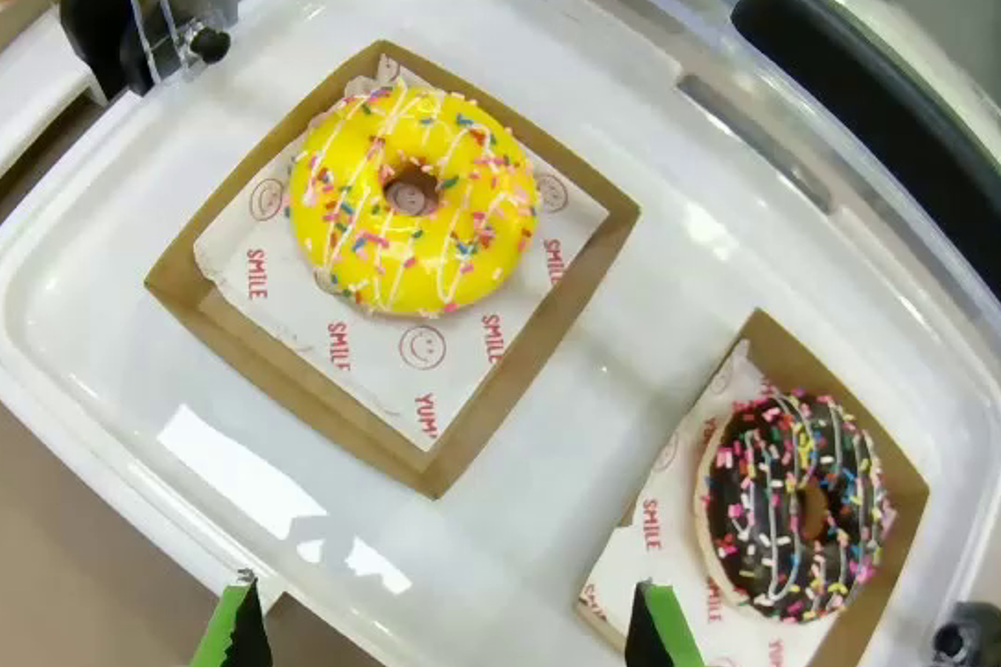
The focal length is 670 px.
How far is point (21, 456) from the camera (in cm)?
23.3
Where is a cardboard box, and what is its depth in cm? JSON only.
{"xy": [176, 279], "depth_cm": 22.8}
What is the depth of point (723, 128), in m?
0.274
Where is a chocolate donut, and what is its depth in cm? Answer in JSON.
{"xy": [793, 511], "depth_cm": 22.6}
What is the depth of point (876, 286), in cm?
27.3
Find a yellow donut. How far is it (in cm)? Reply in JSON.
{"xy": [397, 262], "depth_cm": 22.8}
